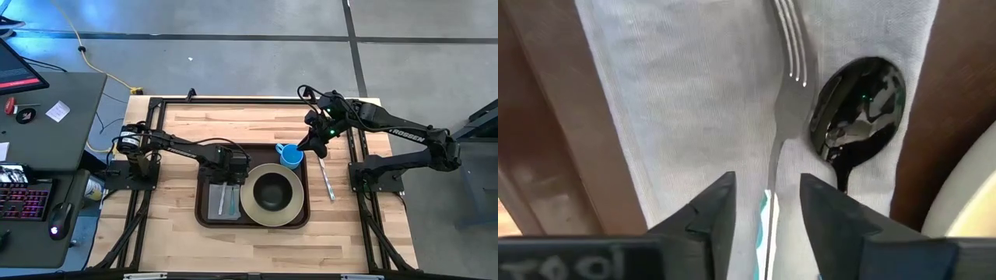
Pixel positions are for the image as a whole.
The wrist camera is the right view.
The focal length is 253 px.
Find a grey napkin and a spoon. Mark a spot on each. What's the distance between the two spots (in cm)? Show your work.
Grey napkin: pixel (677, 101), depth ≈ 10.0 cm
Spoon: pixel (856, 101), depth ≈ 9.8 cm
Offset across the image ≈ 7.0 cm
Depth offset = 10.0 − 9.8 = 0.2 cm
Distance = √(offset across the image² + depth offset²) = √(7.0² + 0.2²) = 7.0 cm
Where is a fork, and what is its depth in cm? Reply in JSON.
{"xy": [787, 85], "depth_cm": 9.8}
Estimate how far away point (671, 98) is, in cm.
9.9
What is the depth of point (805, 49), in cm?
9.2
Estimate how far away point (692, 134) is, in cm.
10.7
